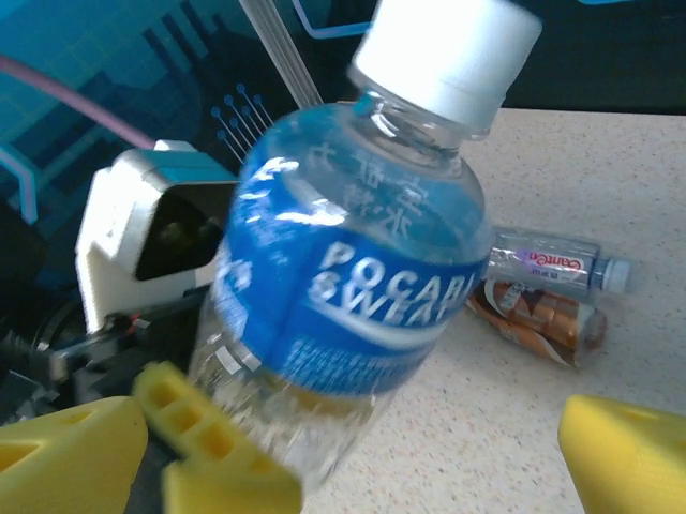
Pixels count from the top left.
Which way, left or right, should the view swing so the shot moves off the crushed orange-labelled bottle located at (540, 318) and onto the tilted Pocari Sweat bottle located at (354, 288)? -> left
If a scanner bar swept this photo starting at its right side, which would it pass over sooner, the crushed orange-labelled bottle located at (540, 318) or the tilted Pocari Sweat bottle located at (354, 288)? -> the crushed orange-labelled bottle
